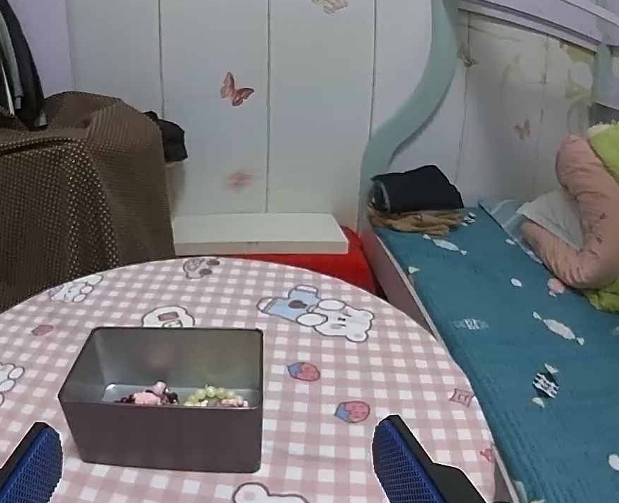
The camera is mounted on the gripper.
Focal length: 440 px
> How far from the camera would you say the surface at 78,81 is?
1) 1.44 meters
2) 0.30 meters
3) 0.66 meters
4) 3.15 meters
1
> Looking at this photo, what's the depth of the surface at 487,110?
1) 1.11 meters
2) 0.73 meters
3) 2.57 meters
4) 1.69 meters
4
> Compare the depth of the surface at 336,262 and the surface at 520,351; which is closer to the camera?
1) the surface at 520,351
2) the surface at 336,262
1
> Camera distance of the surface at 379,49?
1) 1.06 meters
2) 3.41 meters
3) 1.56 meters
4) 2.31 meters
3
> Which sits in front relative to the camera, the surface at 55,166 or the surface at 381,267?
1) the surface at 381,267
2) the surface at 55,166
2
